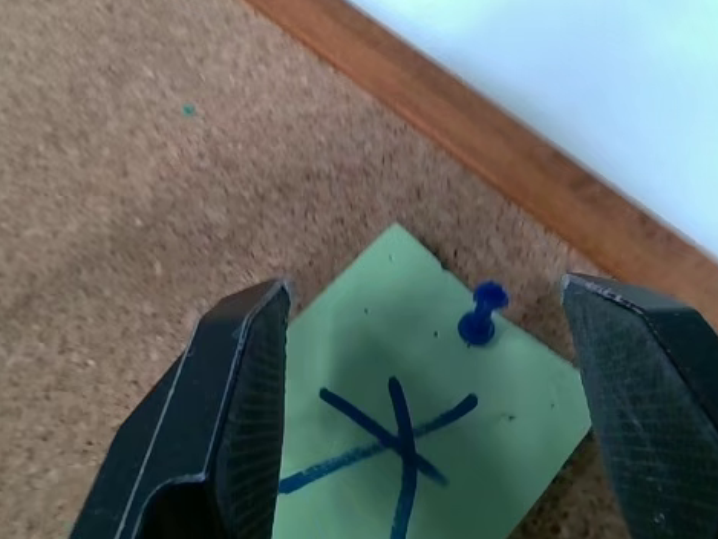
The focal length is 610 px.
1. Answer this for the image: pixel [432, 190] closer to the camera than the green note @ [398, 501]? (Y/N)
N
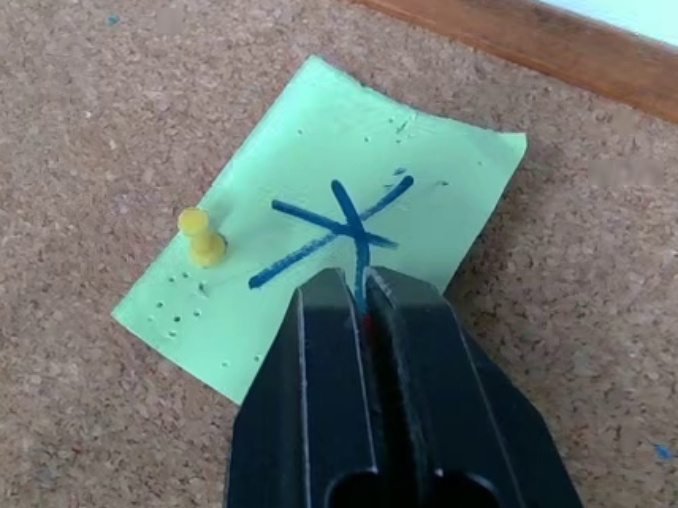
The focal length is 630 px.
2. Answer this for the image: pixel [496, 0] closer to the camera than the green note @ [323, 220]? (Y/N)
N
